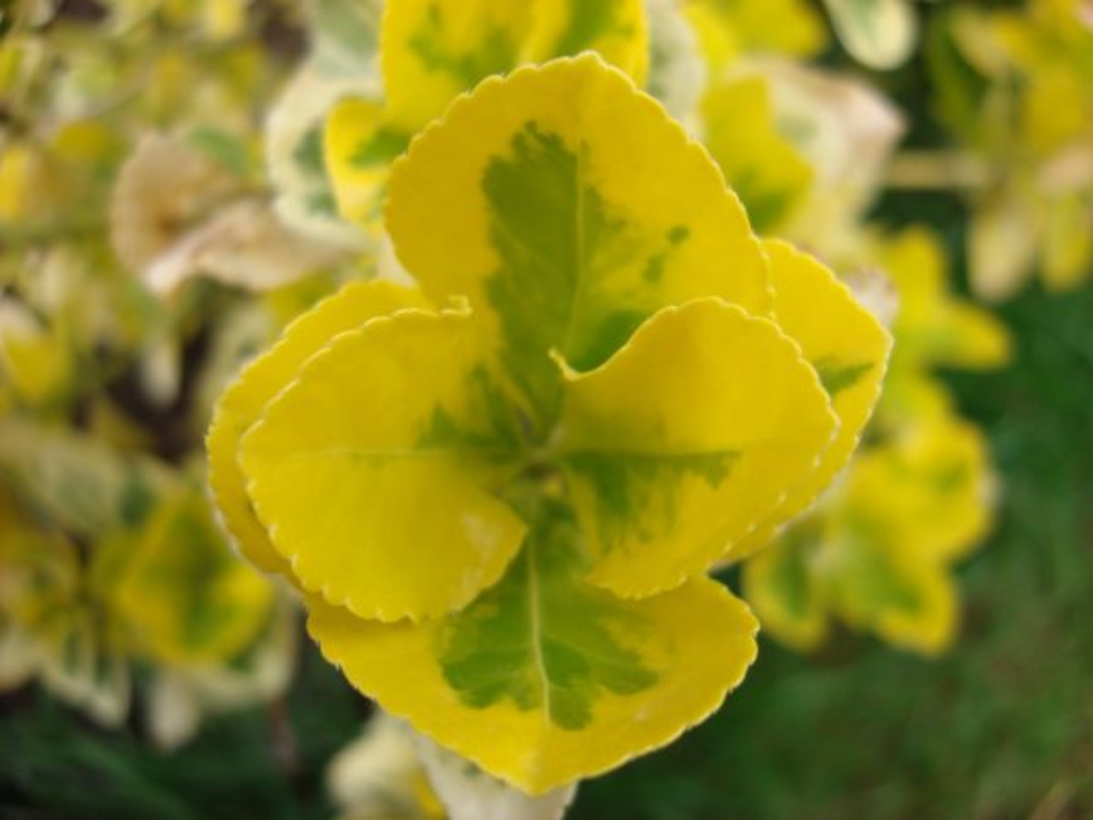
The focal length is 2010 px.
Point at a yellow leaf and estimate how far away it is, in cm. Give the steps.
Location: (549, 667)
Edges: (330, 660), (753, 656)
Size in the image = √((753 - 330)² + (660 - 656)²) = 423 px
Physical size ≈ 2.9 cm
Depth = focal length · physical size / size in the image = 2010 · 2.9 / 423 = 13.8 cm
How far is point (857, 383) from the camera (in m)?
0.137
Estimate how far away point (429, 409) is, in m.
0.140
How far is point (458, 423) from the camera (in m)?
0.143
